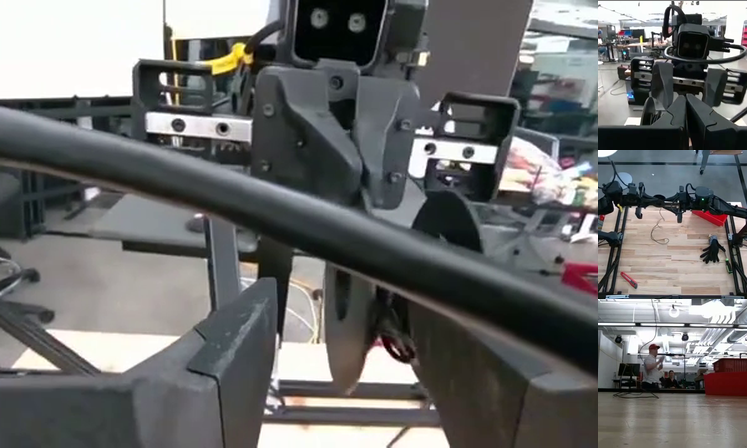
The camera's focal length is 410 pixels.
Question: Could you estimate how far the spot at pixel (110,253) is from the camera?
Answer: Estimated at 254 cm.

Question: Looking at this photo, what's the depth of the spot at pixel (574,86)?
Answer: Approximately 330 cm.

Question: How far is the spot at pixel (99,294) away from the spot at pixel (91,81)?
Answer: Close to 137 cm.

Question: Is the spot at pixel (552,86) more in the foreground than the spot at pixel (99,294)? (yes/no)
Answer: no

